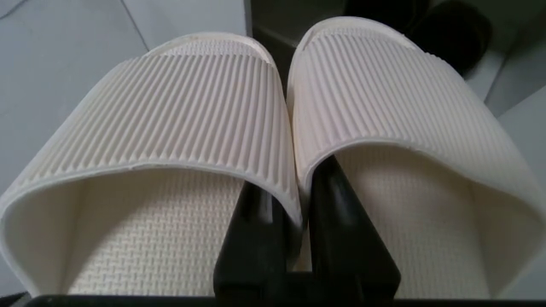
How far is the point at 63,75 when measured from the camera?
35.03 inches

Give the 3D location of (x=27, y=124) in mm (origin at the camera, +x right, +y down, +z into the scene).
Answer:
(-711, -75, 812)

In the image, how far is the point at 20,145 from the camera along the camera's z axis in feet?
2.582

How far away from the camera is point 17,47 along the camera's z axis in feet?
3.147

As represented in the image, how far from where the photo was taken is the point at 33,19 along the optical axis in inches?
40.29

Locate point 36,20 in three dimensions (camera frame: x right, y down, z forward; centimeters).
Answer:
(-86.0, -48.0, 102.3)

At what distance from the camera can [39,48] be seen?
953 millimetres

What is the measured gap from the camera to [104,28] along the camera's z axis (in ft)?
3.228

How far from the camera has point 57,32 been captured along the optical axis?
38.80 inches

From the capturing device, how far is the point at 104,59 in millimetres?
918

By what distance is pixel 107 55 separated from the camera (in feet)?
3.035

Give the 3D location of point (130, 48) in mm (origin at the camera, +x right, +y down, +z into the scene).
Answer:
(-469, -345, 935)
